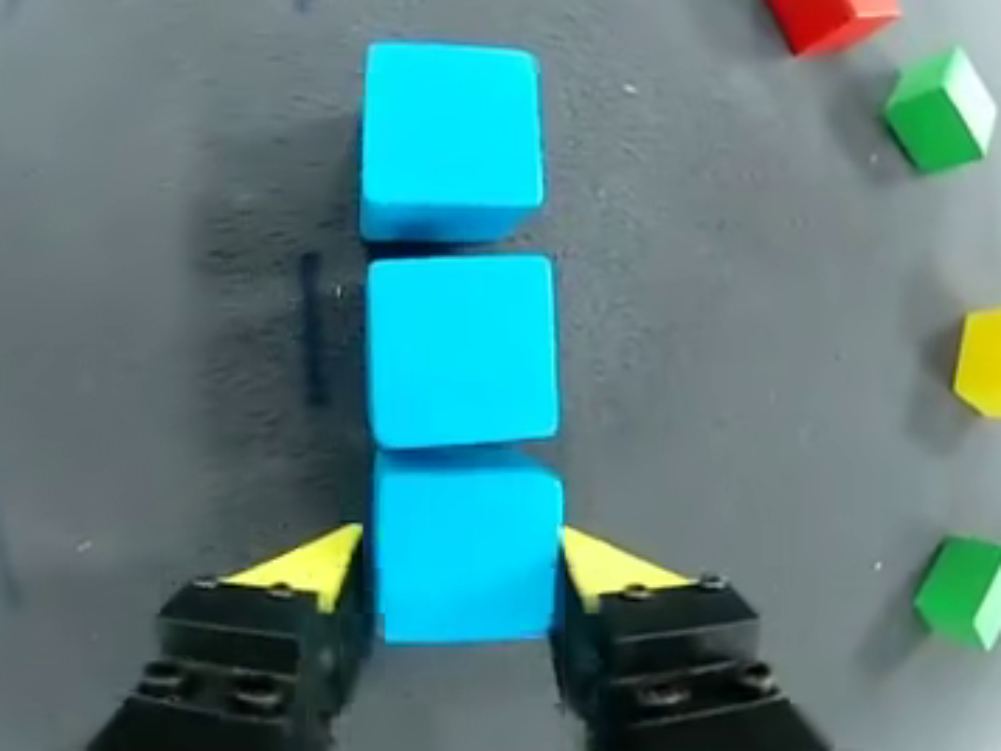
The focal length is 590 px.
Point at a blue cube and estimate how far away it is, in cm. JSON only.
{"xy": [451, 122], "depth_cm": 9.6}
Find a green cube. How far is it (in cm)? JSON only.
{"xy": [940, 108], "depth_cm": 13.2}
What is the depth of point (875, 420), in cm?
14.2
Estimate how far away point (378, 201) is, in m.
0.093
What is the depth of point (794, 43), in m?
0.147
